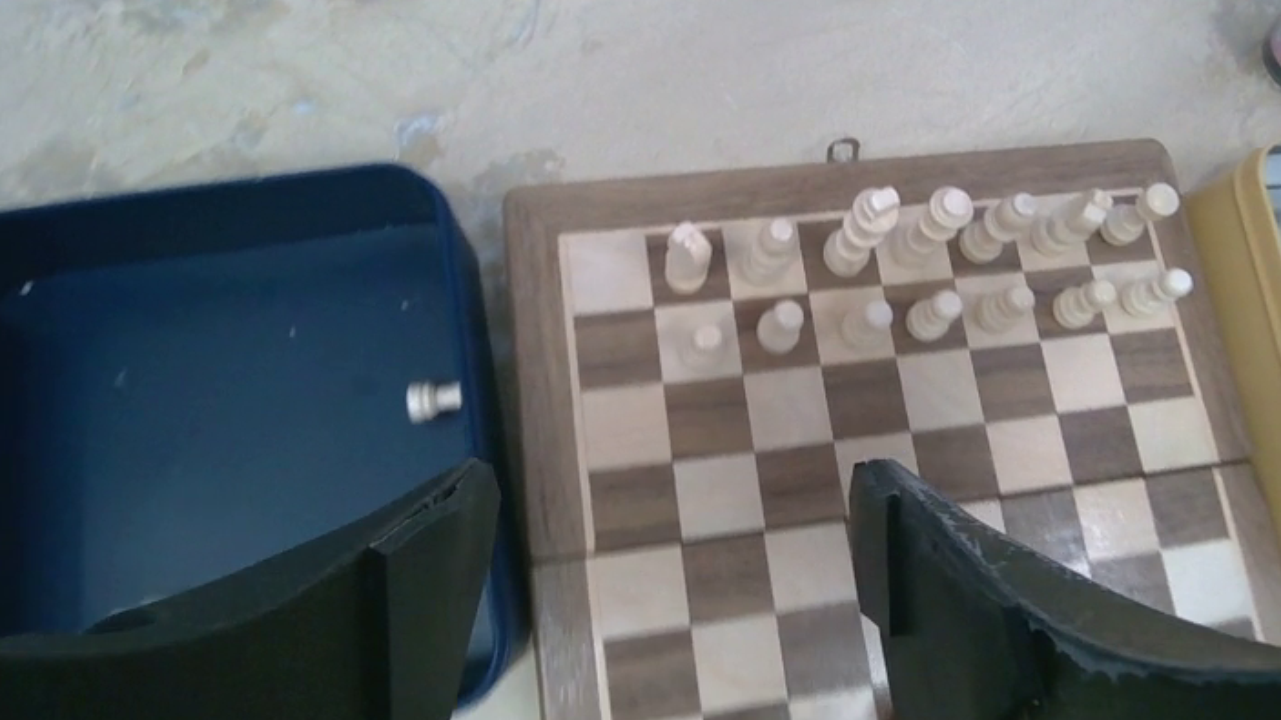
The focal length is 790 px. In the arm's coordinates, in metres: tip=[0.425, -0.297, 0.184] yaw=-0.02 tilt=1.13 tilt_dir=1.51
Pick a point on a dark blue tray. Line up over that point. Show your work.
Dark blue tray: pixel (194, 332)
Spot straight below the gripper: (662, 528)
Offset right in the picture ≈ -0.185 m
Offset up in the picture ≈ 0.073 m
Picture right, in the arm's axes = (cos(yaw), sin(yaw)) = (cos(-0.02), sin(-0.02)) = (1.000, -0.020)
Picture up, in the arm's axes = (-sin(yaw), cos(yaw)) = (0.020, 1.000)
Move = offset right × picture right + offset up × picture up = -0.185 × (1.000, -0.020) + 0.073 × (0.020, 1.000) = (-0.184, 0.077) m
Target = tip + move = (0.425, -0.297) + (-0.184, 0.077) = (0.241, -0.220) m
Distance to move = √((-0.184)² + 0.077²) = 0.199 m
Lined up to begin with (within 0.02 m)? 0.199 ≥ 0.02, so no
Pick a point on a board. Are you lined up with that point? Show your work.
Board: pixel (1068, 429)
Spot straight below the gripper: (662, 528)
Offset right in the picture ≈ 0.159 m
Offset up in the picture ≈ 0.040 m
Picture right, in the arm's axes = (cos(yaw), sin(yaw)) = (cos(-0.02), sin(-0.02)) = (1.000, -0.020)
Picture up, in the arm's axes = (-sin(yaw), cos(yaw)) = (0.020, 1.000)
Move = offset right × picture right + offset up × picture up = 0.159 × (1.000, -0.020) + 0.040 × (0.020, 1.000) = (0.160, 0.037) m
Target = tip + move = (0.425, -0.297) + (0.160, 0.037) = (0.585, -0.260) m
Distance to move = √(0.160² + 0.037²) = 0.164 m
Lined up (within 0.02 m)? 0.164 ≥ 0.02, so no
